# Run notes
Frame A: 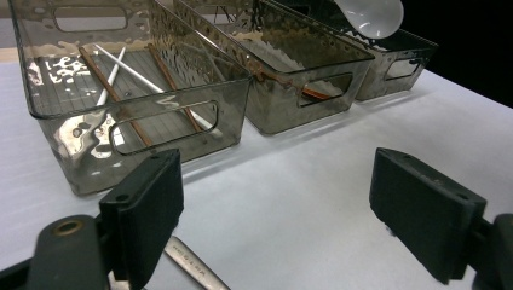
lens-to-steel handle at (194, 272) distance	16.8 centimeters
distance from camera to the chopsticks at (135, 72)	32.1 centimeters
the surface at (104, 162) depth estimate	18.7 centimeters
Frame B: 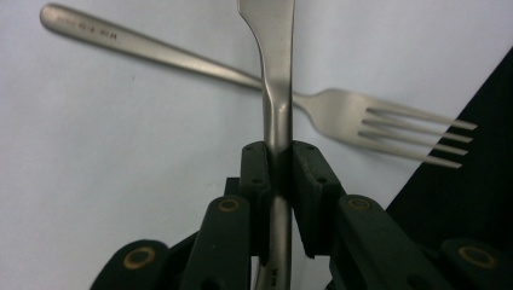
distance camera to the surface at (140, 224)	12.7 centimeters
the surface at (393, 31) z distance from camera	12.4 centimeters
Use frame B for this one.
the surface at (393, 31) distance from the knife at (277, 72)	7.5 centimeters
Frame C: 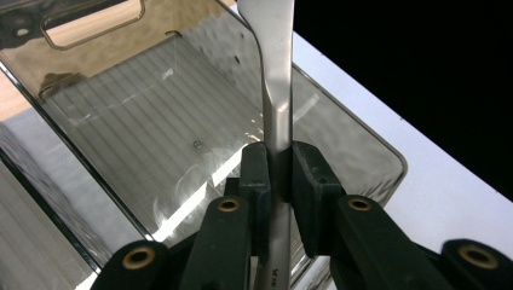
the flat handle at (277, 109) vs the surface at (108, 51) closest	the flat handle at (277, 109)
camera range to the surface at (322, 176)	7.7 centimeters
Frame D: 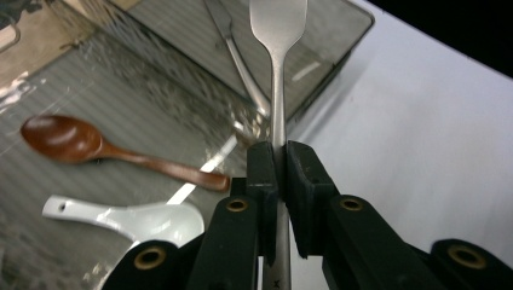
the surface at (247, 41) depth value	31.3 centimeters
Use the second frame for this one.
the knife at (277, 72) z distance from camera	8.7 centimeters
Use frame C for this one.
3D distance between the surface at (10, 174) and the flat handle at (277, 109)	21.7 centimeters
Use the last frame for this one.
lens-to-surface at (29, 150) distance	23.5 centimeters
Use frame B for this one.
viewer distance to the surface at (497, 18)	12.4 centimeters
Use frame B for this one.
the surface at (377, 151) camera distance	12.6 centimeters
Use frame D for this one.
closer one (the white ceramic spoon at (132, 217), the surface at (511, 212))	the white ceramic spoon at (132, 217)
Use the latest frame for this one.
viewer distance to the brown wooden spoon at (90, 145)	22.6 centimeters
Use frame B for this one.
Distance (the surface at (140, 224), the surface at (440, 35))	17.0 centimeters
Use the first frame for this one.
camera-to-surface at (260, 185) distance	23.5 centimeters
